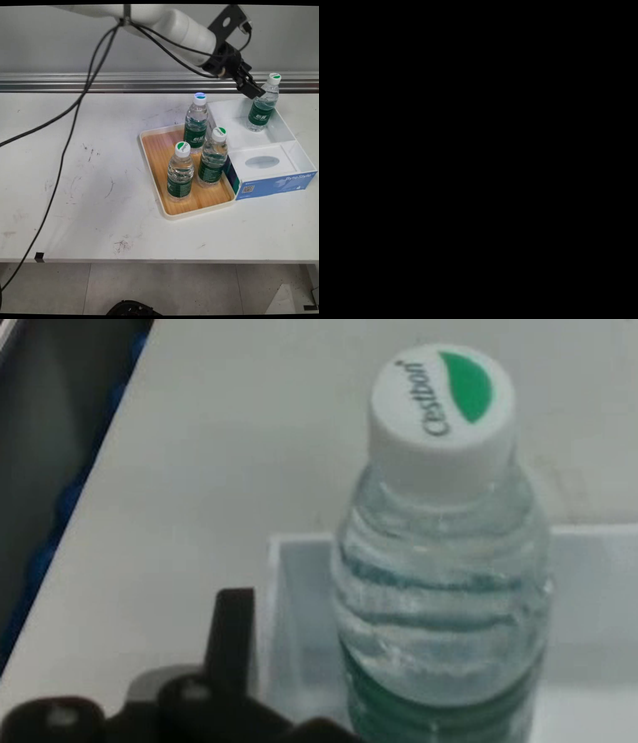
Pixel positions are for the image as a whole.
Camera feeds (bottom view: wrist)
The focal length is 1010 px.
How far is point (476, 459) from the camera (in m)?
0.216
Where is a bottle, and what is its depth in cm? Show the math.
Location: (444, 570)
Endpoints: (330, 569), (548, 555)
Size in pixels = √((548 - 330)² + (569 - 555)²) = 218 px
True size ≈ 5.6 cm
Distance from the camera = focal length · true size / size in pixels = 1010 · 5.6 / 218 = 25.9 cm
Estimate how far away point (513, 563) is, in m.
0.248
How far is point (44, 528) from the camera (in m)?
0.872
